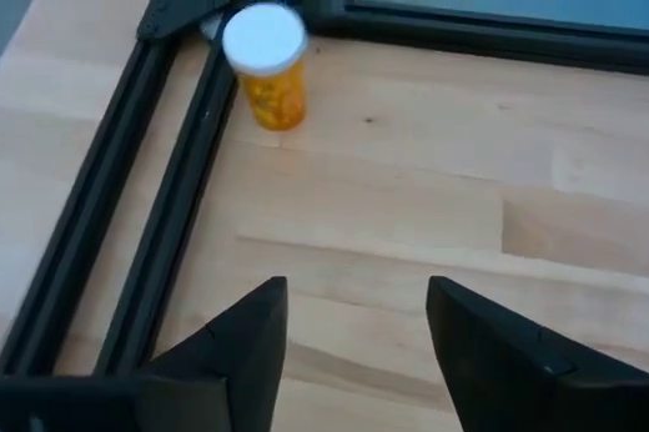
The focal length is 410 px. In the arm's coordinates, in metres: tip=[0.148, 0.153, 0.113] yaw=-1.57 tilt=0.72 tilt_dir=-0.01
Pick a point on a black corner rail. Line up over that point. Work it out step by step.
Black corner rail: at (132, 332)
Where the gripper would land: (333, 344)
Gap right in the image ≈ -0.113 m
Gap up in the image ≈ 0.005 m
Image right, in the arm's axes = (cos(yaw), sin(yaw)) = (cos(-1.57), sin(-1.57)) = (0.001, -1.000)
Image up, in the arm's axes = (-sin(yaw), cos(yaw)) = (1.000, 0.001)
Move = gap right × image right + gap up × image up = -0.113 × (0.001, -1.000) + 0.005 × (1.000, 0.001) = (0.005, 0.113) m
Goal = tip + move = (0.148, 0.153) + (0.005, 0.113) = (0.153, 0.266) m
Length of the move = √(0.005² + 0.113²) = 0.113 m
Lined up before the move (within 0.02 m)? 0.113 ≥ 0.02, so no
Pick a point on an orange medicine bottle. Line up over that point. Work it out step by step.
Orange medicine bottle: at (266, 31)
Where the gripper would land: (333, 344)
Gap right in the image ≈ -0.040 m
Gap up in the image ≈ 0.165 m
Image right, in the arm's axes = (cos(yaw), sin(yaw)) = (cos(-1.57), sin(-1.57)) = (0.001, -1.000)
Image up, in the arm's axes = (-sin(yaw), cos(yaw)) = (1.000, 0.001)
Move = gap right × image right + gap up × image up = -0.040 × (0.001, -1.000) + 0.165 × (1.000, 0.001) = (0.165, 0.040) m
Goal = tip + move = (0.148, 0.153) + (0.165, 0.040) = (0.313, 0.193) m
Length of the move = √(0.165² + 0.040²) = 0.170 m
Lined up before the move (within 0.02 m)? 0.170 ≥ 0.02, so no
